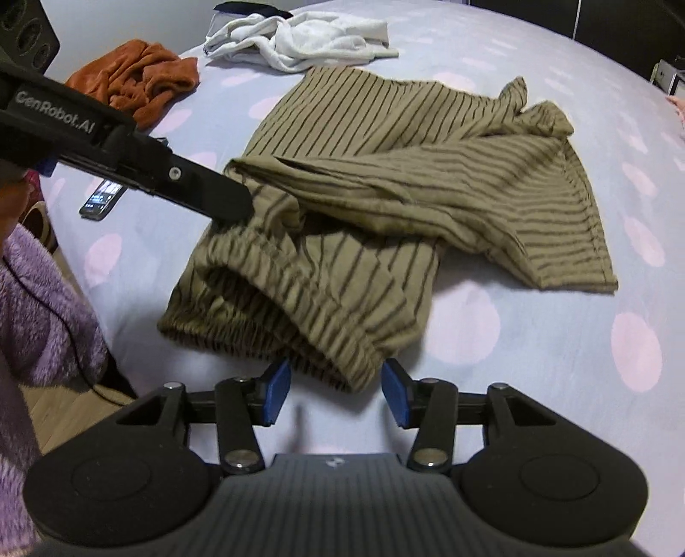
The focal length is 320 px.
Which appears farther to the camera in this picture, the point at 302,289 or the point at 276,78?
the point at 276,78

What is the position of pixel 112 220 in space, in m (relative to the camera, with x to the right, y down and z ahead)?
(-0.287, -0.087, 0.324)

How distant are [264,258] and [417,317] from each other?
0.087 meters

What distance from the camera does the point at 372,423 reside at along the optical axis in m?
0.196

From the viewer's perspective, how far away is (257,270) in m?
0.142

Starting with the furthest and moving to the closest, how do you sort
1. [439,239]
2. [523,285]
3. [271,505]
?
[523,285], [439,239], [271,505]

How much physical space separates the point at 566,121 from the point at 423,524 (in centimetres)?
44.9

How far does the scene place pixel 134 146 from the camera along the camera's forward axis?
0.299ft

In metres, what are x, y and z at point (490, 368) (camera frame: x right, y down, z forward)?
(0.107, 0.056, 0.206)

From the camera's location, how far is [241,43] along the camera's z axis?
453 mm

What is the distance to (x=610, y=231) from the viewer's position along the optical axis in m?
0.255

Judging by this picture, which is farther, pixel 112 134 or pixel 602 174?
pixel 602 174

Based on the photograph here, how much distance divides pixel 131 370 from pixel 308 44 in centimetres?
53.6

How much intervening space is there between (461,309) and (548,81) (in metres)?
0.595

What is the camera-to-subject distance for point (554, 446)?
51 mm

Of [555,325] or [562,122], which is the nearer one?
[555,325]

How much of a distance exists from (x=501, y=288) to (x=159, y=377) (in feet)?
0.938

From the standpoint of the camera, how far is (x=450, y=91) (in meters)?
0.365

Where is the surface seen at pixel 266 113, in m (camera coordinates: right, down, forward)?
(-0.101, -0.243, 0.389)

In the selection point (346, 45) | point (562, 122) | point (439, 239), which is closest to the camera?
point (439, 239)

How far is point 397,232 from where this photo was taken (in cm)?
19.1

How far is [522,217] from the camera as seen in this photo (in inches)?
9.64
